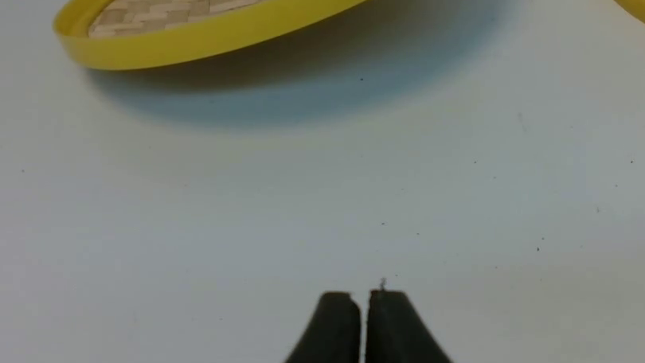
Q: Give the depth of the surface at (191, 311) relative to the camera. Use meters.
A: Approximately 0.294 meters.
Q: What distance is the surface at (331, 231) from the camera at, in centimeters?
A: Approximately 31.6 centimeters.
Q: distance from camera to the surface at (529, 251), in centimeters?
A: Approximately 29.5 centimeters.
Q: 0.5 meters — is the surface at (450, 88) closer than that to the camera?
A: Yes.
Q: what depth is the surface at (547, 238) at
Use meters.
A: Approximately 0.299 meters.
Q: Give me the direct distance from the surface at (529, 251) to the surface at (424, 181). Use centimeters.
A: Approximately 6.1 centimeters.
